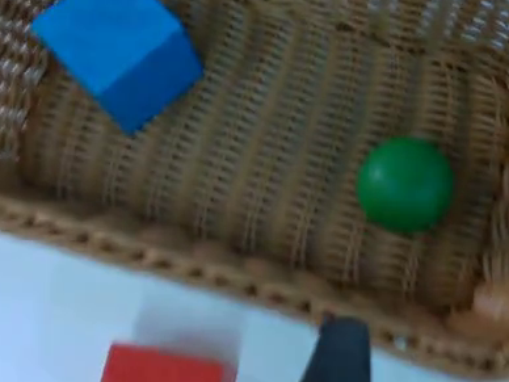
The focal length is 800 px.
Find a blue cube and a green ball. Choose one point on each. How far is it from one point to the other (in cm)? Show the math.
Blue cube: pixel (109, 30), depth ≈ 36.4 cm
Green ball: pixel (407, 181), depth ≈ 35.7 cm
Difference in the image plane ≈ 15.1 cm
Depth difference = 36.4 − 35.7 = 0.7 cm
Total distance = √(difference in the image plane² + depth difference²) = √(15.1² + 0.7²) = 15.1 cm
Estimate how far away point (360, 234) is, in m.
0.391
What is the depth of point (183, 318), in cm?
39.4
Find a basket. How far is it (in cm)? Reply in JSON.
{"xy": [345, 37], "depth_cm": 42.5}
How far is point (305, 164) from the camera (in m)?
0.403
